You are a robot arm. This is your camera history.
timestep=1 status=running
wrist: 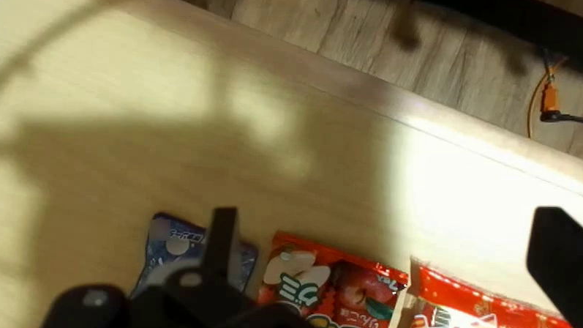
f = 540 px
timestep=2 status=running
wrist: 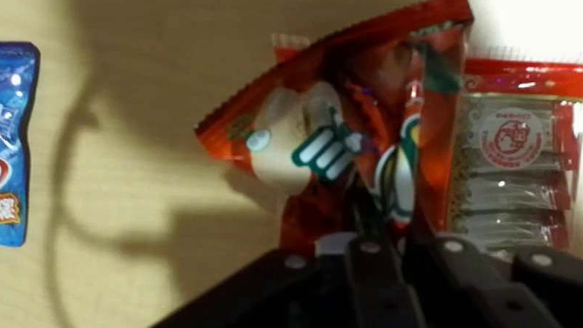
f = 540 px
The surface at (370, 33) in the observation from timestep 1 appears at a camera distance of 45 inches.
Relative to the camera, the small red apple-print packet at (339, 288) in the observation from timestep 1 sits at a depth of 15 inches.
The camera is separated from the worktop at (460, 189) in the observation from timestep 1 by 15 inches.
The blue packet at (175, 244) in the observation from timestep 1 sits 15 inches from the camera.
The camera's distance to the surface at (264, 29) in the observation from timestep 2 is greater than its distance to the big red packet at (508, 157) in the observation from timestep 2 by 2 inches.
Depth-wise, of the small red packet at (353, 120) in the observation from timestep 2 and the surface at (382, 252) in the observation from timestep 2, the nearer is the surface at (382, 252) in the observation from timestep 2.
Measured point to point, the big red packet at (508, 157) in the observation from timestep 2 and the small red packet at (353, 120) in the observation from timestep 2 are 4 inches apart.
